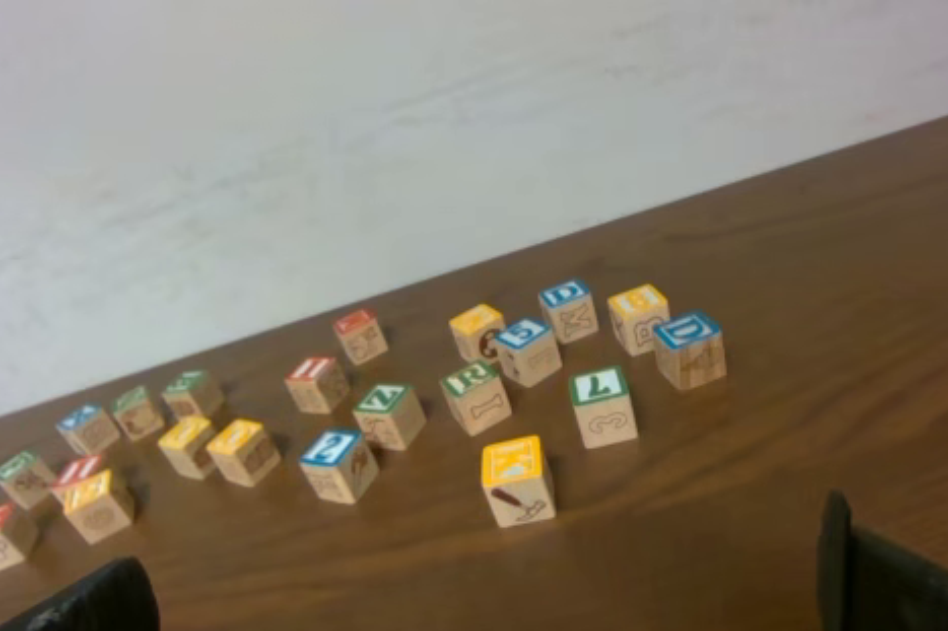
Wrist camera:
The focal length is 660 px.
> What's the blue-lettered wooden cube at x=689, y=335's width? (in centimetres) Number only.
3.8
